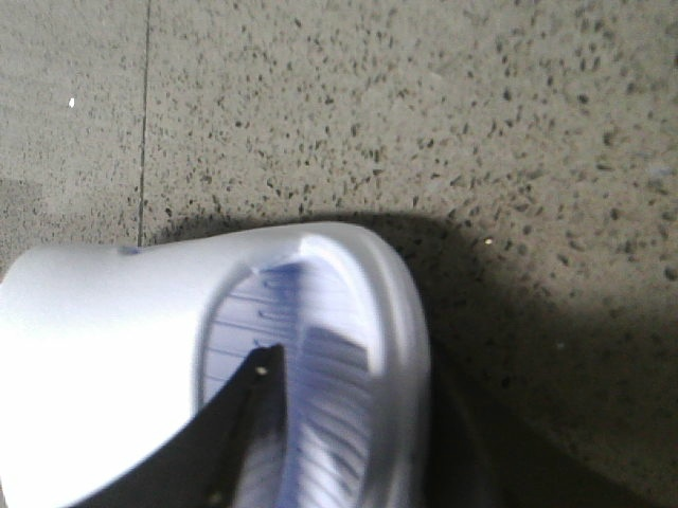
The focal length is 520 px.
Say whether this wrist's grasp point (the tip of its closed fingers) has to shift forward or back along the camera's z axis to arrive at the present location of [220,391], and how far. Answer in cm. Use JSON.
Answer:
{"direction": "back", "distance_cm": 2.4}

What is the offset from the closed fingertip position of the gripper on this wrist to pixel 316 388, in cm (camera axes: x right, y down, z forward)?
(-0.7, 0.1, 0.1)

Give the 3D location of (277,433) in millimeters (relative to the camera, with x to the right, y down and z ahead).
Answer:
(-10, 34, 92)

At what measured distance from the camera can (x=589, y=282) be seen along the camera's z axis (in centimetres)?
11.0

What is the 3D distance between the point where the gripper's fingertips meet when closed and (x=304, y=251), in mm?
32

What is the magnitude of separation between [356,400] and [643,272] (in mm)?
63

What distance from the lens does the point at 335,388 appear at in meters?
0.113

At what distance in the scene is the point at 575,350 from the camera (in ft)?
0.365

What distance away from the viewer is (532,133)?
12.0cm

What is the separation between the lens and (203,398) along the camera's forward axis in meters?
0.116

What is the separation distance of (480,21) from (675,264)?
0.071m

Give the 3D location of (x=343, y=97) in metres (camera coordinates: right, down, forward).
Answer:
(0.002, -0.043, 0.155)

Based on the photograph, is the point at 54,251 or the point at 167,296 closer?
the point at 167,296

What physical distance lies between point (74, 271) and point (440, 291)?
9.9 cm

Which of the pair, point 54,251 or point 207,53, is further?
point 207,53

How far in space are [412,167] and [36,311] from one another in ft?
0.355

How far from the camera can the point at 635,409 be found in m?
0.104

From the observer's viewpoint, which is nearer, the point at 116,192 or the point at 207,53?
the point at 207,53

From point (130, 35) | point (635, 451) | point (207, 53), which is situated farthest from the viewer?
point (130, 35)

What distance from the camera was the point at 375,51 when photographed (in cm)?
14.9

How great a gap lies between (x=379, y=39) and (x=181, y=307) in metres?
0.091

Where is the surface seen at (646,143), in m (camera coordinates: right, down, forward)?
(0.062, -0.020, 0.105)

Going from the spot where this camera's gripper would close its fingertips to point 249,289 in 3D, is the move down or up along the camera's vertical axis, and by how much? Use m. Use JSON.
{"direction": "up", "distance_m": 0.020}

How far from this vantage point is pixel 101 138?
24.4 cm

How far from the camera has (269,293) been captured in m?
0.128

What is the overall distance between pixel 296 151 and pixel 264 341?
6.5 centimetres

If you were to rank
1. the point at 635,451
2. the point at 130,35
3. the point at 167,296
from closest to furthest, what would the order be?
1. the point at 635,451
2. the point at 167,296
3. the point at 130,35
